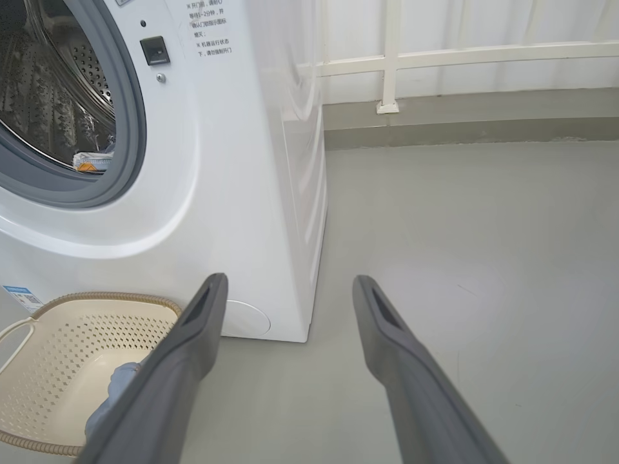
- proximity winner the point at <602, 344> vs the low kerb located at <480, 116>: The point at <602, 344>.
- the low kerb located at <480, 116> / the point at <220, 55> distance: 100 centimeters.
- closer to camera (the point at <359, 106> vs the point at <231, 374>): The point at <231, 374>.
